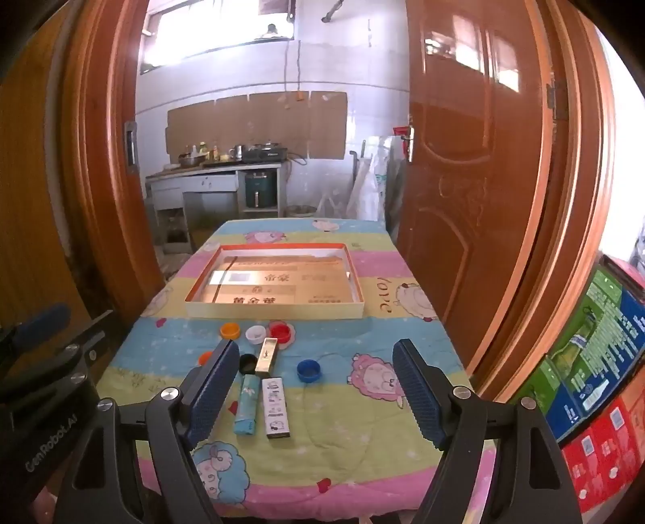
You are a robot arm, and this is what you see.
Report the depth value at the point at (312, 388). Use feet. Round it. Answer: 1 foot
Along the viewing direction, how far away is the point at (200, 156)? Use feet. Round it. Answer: 6 feet
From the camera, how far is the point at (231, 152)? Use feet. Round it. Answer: 7 feet
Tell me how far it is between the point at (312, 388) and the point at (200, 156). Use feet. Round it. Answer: 7 feet
